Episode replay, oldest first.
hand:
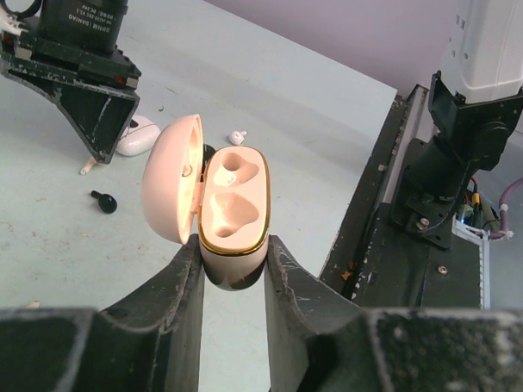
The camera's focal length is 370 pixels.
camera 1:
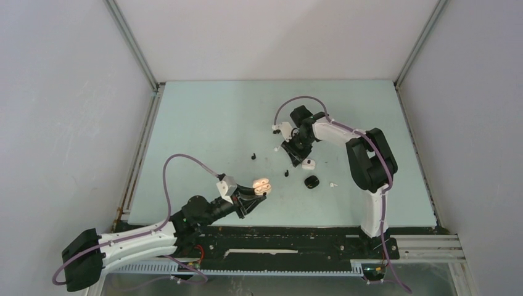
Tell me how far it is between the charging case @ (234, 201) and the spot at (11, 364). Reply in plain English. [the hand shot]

I get 92 millimetres.

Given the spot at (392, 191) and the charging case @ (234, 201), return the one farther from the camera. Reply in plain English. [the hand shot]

The spot at (392, 191), it's more distant.

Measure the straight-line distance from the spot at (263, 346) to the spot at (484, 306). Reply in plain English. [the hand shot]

Roughly 230 millimetres in a straight line.

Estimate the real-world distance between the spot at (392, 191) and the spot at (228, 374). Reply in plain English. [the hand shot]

Somewhere around 297 millimetres.

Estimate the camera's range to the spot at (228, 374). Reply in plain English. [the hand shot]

It's roughly 258 millimetres from the lens.

